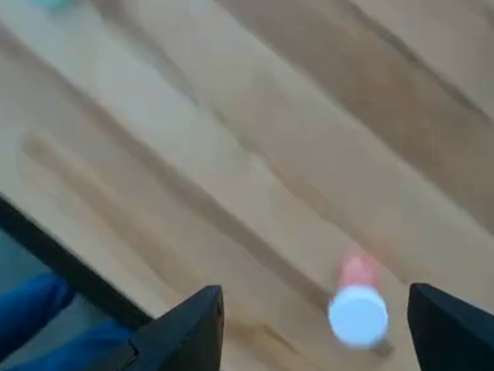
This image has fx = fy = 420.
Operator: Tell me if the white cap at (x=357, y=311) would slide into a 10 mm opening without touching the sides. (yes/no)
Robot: No
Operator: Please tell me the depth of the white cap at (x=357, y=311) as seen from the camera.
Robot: 8.1 in
